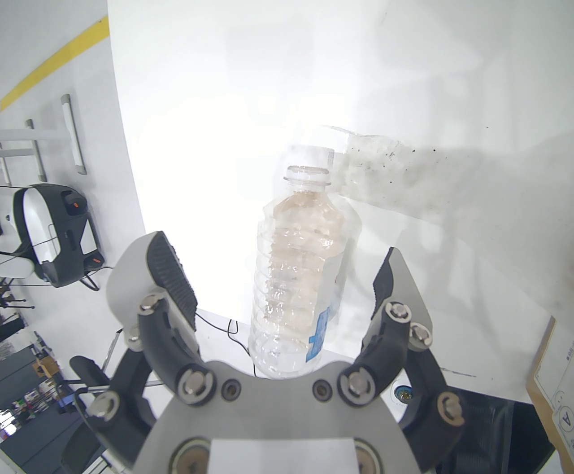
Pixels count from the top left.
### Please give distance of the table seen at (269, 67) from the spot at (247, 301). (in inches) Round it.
9

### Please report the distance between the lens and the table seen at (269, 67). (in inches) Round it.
6

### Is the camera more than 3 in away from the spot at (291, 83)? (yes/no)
yes

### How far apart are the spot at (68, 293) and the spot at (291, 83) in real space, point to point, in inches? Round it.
113

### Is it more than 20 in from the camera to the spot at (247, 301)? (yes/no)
no

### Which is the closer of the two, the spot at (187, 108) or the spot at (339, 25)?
spot at (339, 25)

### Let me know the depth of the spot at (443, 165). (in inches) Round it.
5

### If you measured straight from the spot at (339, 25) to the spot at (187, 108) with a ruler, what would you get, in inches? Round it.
6

